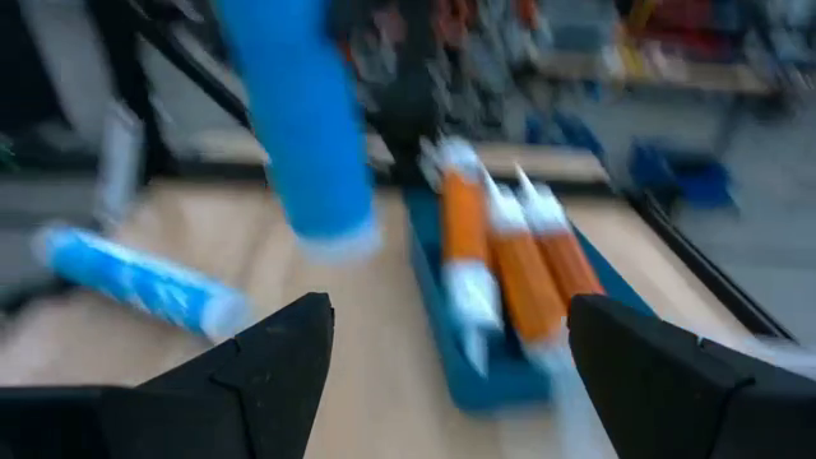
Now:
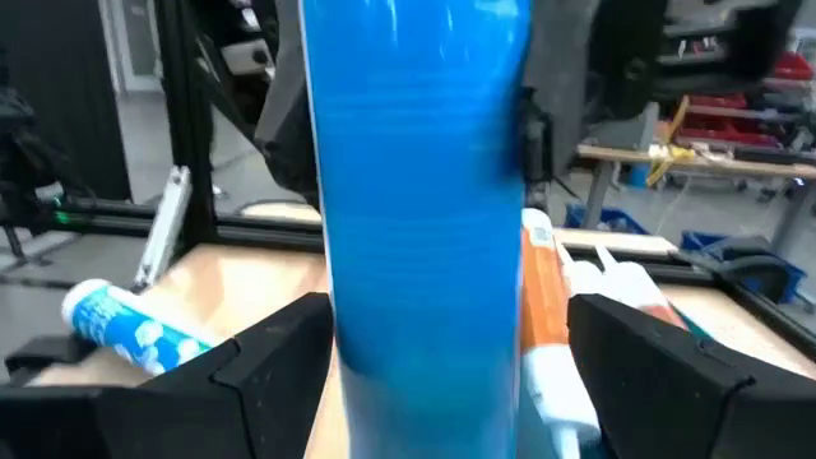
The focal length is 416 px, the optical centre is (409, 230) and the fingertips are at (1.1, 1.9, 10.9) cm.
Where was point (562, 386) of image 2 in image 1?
[471, 296]
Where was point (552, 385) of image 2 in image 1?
[465, 296]
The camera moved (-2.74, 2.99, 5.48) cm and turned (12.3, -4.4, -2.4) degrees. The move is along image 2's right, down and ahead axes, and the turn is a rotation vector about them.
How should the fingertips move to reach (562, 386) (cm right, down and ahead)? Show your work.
In image 1: (471, 296)
Lens distortion: small
Without the rotation = (471, 296) rotated by (-12.3, 4.4, 2.4) degrees = (504, 398)
Parallax in x = 504 - 562 = -58 px
Pixels from centre = 504 - 409 = 95 px
Depth = (focal length × move right - pixels from centre × move ahead) / parallax = (416 × (-2.74) - 95 × 5.48) / (-58) = (-1139.84 - 520.6) / (-58) = -1660.44 / (-58) = 28.6 cm
Right of the camera ≈ 10.7 cm
Down from the camera ≈ 10.9 cm
From the fingertips = (right, down, depth) - fingertips = (10.7, 10.9, 28.6) - (1.1, 1.9, 10.9) = (9.6, 9.0, 17.7) cm
Between the fingers? no
